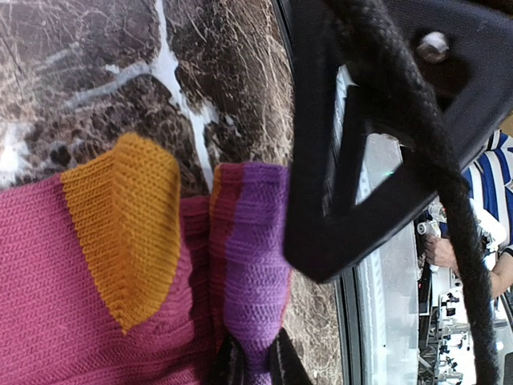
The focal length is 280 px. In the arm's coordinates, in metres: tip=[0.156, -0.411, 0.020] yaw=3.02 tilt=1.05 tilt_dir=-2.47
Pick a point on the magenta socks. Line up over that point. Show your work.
Magenta socks: at (97, 281)
Where the gripper would land: (233, 334)
Error right in the image ≈ -0.055 m
Error up in the image ≈ 0.023 m
Image right, in the arm's axes = (cos(yaw), sin(yaw)) = (cos(3.02), sin(3.02)) = (-0.993, 0.121)
Image up, in the arm's axes = (-sin(yaw), cos(yaw)) = (-0.121, -0.993)
Move = error right × image right + error up × image up = -0.055 × (-0.993, 0.121) + 0.023 × (-0.121, -0.993) = (0.052, -0.029) m
New position = tip + move = (0.156, -0.411) + (0.052, -0.029) = (0.208, -0.440) m
Distance to move = √(0.052² + (-0.029)²) = 0.060 m
Already lined up (within 0.02 m)? 0.060 ≥ 0.02, so no
